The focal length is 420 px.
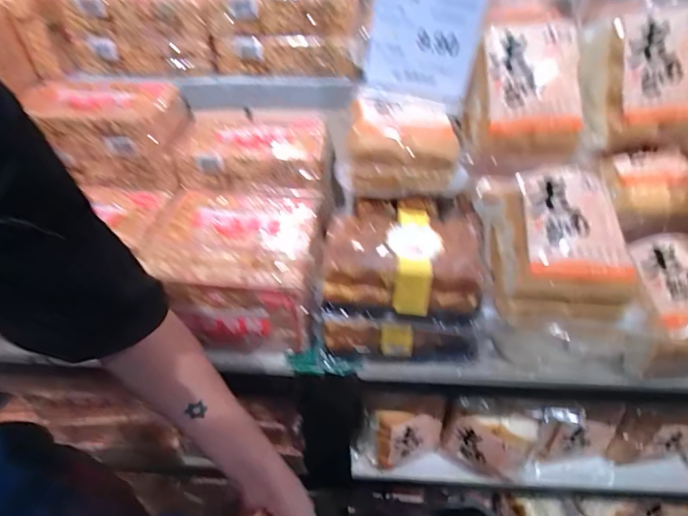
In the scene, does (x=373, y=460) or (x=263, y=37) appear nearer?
(x=263, y=37)

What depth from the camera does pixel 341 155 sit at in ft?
1.855

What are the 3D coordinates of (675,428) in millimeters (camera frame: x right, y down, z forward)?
(577, 297, 742)

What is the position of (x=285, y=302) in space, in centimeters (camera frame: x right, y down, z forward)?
(-7.3, 5.4, 51.6)

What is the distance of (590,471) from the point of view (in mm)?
818

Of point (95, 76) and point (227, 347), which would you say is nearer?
point (227, 347)

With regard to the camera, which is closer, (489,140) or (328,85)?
(489,140)

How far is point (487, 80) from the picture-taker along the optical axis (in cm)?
54.1

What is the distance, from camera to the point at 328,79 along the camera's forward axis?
0.699m

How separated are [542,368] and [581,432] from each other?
0.271 metres

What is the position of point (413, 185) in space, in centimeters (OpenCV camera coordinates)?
(9.5, -9.9, 57.5)

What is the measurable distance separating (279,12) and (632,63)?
1.643ft

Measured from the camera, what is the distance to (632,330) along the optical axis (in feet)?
1.636

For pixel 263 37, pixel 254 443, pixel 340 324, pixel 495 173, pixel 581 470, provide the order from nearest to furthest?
pixel 254 443, pixel 340 324, pixel 495 173, pixel 263 37, pixel 581 470

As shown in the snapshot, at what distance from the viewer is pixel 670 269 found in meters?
0.554

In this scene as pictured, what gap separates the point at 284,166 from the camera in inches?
25.51

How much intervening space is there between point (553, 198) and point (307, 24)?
1.521ft

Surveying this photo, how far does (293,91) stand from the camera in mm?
741

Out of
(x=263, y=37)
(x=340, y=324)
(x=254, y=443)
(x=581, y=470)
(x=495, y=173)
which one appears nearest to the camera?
(x=254, y=443)

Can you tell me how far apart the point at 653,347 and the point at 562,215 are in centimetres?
19.7

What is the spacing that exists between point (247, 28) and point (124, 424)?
728 mm

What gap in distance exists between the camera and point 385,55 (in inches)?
23.89

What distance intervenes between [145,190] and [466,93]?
0.520 meters
